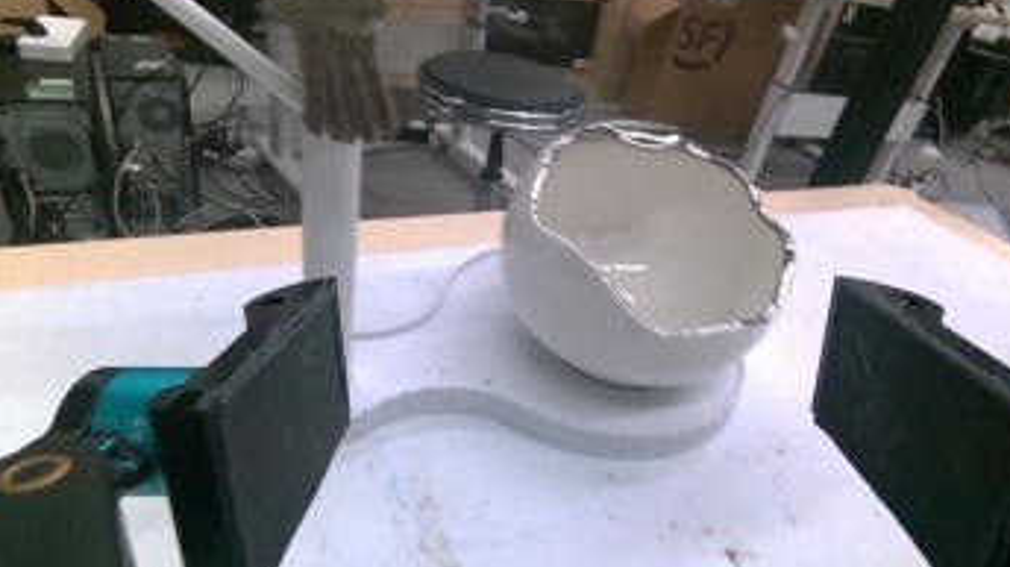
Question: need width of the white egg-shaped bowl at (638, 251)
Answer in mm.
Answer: 123 millimeters

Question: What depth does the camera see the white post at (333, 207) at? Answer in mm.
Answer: 223 millimeters

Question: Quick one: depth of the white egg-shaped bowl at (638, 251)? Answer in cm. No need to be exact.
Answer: 35 centimeters

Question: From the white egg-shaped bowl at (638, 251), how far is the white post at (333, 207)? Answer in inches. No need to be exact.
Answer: 7 inches

